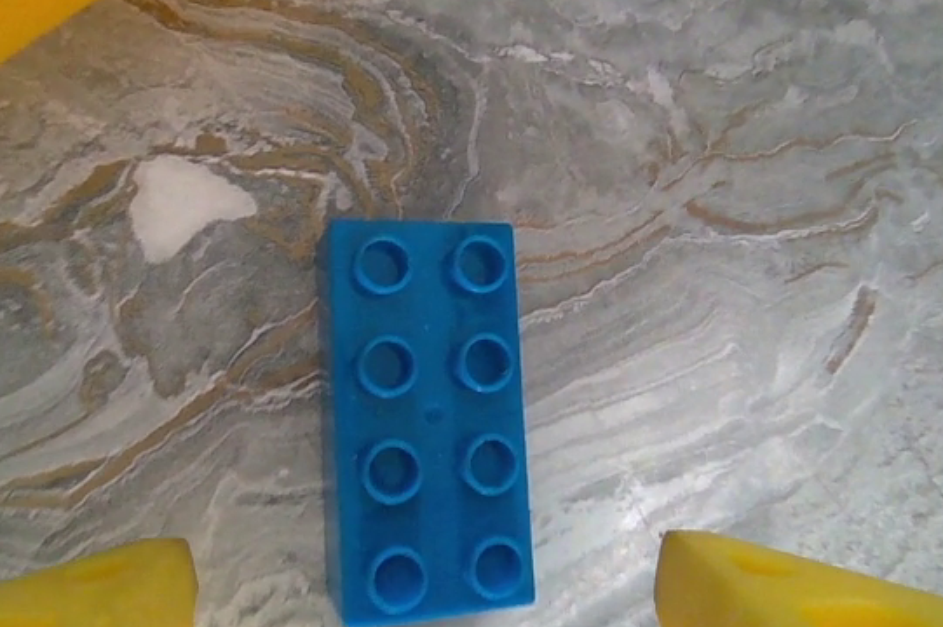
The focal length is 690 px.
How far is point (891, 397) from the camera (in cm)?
15.7
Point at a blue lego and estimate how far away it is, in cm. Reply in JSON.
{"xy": [426, 467], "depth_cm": 10.8}
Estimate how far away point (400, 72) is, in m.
0.137
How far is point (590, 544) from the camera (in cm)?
13.5
